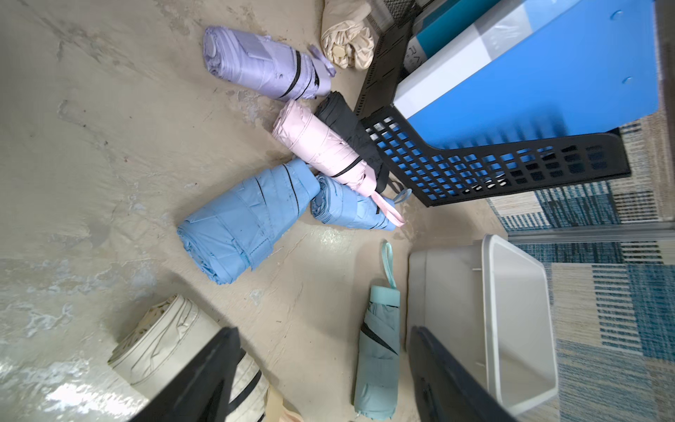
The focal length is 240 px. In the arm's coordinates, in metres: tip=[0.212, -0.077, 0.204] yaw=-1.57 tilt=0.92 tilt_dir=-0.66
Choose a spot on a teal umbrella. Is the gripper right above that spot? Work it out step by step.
Teal umbrella: pixel (377, 351)
Spot straight below the gripper: (209, 291)
Gap right in the picture ≈ 0.216 m
Gap up in the picture ≈ -0.088 m
Picture right, in the arm's axes = (cos(yaw), sin(yaw)) = (cos(-1.57), sin(-1.57)) = (0.001, -1.000)
Picture up, in the arm's axes = (-sin(yaw), cos(yaw)) = (1.000, 0.001)
Move = gap right × picture right + gap up × picture up = 0.216 × (0.001, -1.000) + (-0.088) × (1.000, 0.001) = (-0.088, -0.216) m
Goal = tip + move = (0.212, -0.077) + (-0.088, -0.216) = (0.124, -0.293) m
Length of the move = √((-0.088)² + (-0.216)²) = 0.233 m
Lined up (within 0.02 m)? 0.233 ≥ 0.02, so no
